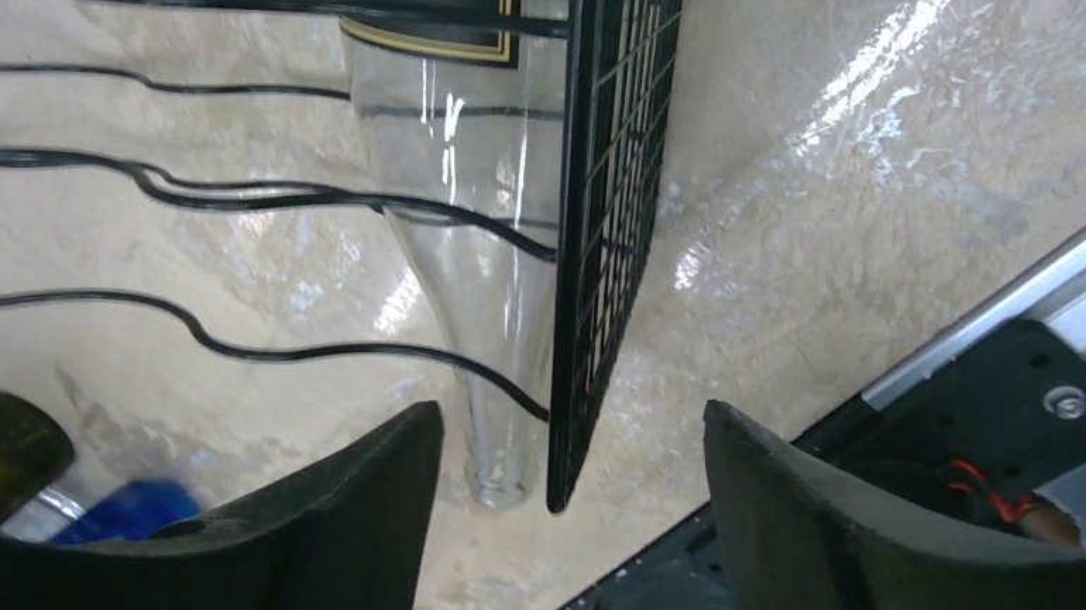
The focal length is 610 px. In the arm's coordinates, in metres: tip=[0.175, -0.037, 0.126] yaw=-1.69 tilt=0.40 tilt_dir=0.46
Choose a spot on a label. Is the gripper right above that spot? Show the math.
Label: at (487, 48)
Where the gripper would land: (638, 266)
Error right in the picture: about -0.025 m
Error up in the picture: about 0.087 m
Picture right, in the arm's axes = (cos(yaw), sin(yaw)) = (cos(-1.69), sin(-1.69)) = (-0.119, -0.993)
Picture up, in the arm's axes = (-sin(yaw), cos(yaw)) = (0.993, -0.119)
Move = error right * picture right + error up * picture up = -0.025 * (-0.119, -0.993) + 0.087 * (0.993, -0.119) = (0.089, 0.014) m
Target = tip + move = (0.175, -0.037) + (0.089, 0.014) = (0.264, -0.023) m
Length of the move = sqrt(0.089^2 + 0.014^2) = 0.090 m
Lined up (within 0.02 m)? 0.090 >= 0.02, so no
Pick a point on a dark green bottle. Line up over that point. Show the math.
Dark green bottle: at (17, 444)
Where the gripper would land: (638, 266)
Error right in the picture: about -0.377 m
Error up in the picture: about -0.139 m
Picture right, in the arm's axes = (cos(yaw), sin(yaw)) = (cos(-1.69), sin(-1.69)) = (-0.119, -0.993)
Picture up, in the arm's axes = (-sin(yaw), cos(yaw)) = (0.993, -0.119)
Move = error right * picture right + error up * picture up = -0.377 * (-0.119, -0.993) + (-0.139) * (0.993, -0.119) = (-0.093, 0.391) m
Target = tip + move = (0.175, -0.037) + (-0.093, 0.391) = (0.082, 0.354) m
Length of the move = sqrt((-0.093)^2 + 0.391^2) = 0.402 m
Already lined up (within 0.02 m)? 0.402 >= 0.02, so no
